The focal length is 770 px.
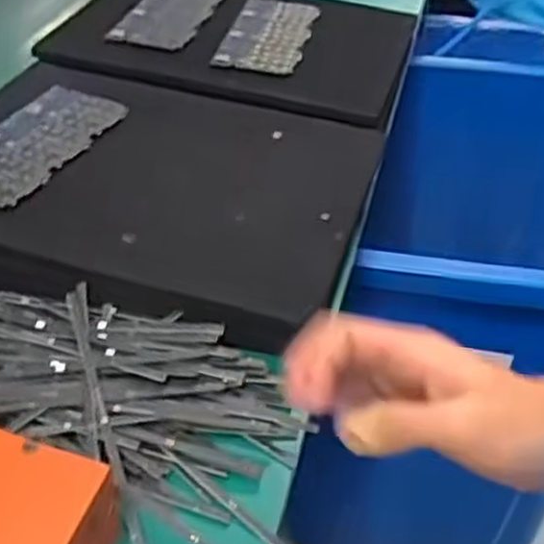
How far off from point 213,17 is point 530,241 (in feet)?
1.823

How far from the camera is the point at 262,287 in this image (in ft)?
1.646

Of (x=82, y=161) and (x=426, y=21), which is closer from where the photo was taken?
(x=82, y=161)

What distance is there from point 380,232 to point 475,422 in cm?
77.2

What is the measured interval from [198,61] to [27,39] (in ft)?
1.239

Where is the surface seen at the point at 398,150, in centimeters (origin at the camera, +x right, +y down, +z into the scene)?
(17.4, -16.7, 104.9)

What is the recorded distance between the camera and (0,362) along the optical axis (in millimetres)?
456

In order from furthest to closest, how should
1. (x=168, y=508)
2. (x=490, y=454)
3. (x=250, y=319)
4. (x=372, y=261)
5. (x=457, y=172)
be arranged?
(x=457, y=172), (x=372, y=261), (x=250, y=319), (x=168, y=508), (x=490, y=454)

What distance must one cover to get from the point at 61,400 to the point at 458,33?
1032 millimetres

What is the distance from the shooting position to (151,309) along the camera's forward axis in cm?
49.9

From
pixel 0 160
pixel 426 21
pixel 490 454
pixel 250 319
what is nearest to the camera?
pixel 490 454

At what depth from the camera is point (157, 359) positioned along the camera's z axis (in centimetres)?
45.3

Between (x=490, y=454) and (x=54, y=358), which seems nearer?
(x=490, y=454)

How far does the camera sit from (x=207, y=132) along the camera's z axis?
639 mm

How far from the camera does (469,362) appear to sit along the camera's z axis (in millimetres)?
348

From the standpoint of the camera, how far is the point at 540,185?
1030 mm

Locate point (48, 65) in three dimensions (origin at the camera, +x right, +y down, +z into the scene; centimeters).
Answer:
(-19.7, -18.2, 66.8)

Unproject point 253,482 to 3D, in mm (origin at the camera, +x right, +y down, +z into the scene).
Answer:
(-11, 117, 433)

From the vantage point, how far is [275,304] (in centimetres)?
48.0

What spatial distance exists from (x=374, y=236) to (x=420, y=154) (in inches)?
5.25

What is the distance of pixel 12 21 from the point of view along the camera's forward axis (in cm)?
94.1

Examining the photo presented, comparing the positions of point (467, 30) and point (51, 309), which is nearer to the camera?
point (51, 309)

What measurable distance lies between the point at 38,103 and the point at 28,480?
36.9cm
